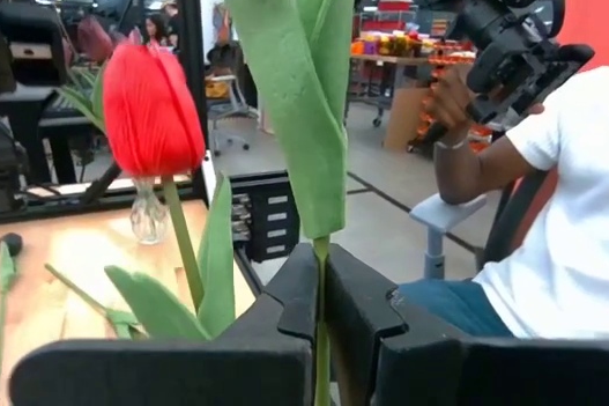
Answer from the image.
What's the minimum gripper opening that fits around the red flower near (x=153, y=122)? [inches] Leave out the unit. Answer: 1.2
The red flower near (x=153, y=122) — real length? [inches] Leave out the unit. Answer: 1.7
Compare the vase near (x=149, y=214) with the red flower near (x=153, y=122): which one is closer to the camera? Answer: red flower
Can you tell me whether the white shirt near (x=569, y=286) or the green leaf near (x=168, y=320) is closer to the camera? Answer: green leaf
